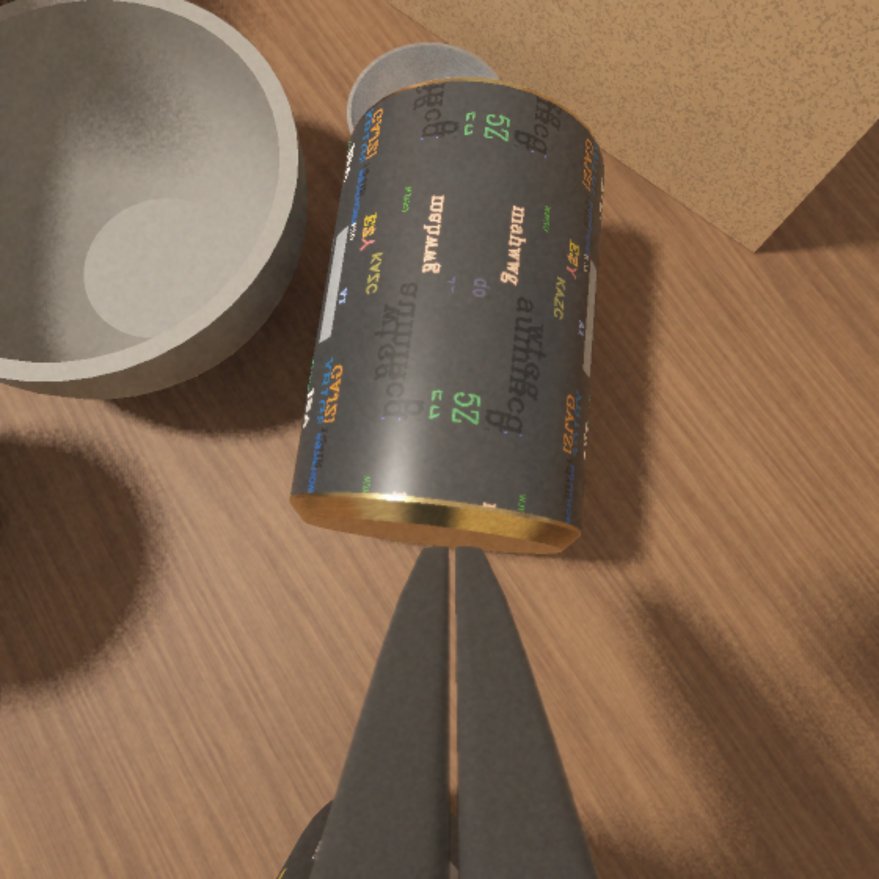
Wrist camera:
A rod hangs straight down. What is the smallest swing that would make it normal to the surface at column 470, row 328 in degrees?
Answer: 4
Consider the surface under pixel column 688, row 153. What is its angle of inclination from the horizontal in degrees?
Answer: 90
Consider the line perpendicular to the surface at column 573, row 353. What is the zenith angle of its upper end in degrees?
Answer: 51
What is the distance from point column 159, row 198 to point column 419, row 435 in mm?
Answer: 155
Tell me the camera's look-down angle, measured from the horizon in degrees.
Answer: 77
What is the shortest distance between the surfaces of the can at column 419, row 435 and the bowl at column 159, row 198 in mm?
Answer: 9
